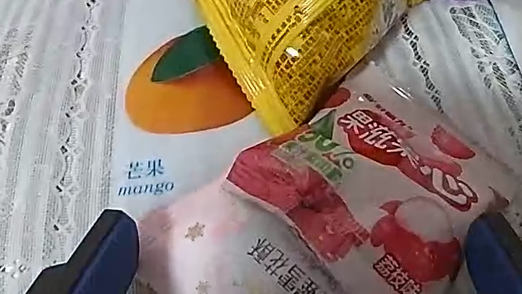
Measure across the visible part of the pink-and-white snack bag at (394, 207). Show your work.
True size ≈ 5.4 cm
Endpoints: (300, 127), (461, 264)
Size in pixels = √((461 - 300)² + (264 - 127)²) = 211 px
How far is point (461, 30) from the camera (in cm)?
19.3
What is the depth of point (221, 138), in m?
0.147
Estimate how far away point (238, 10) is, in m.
0.156
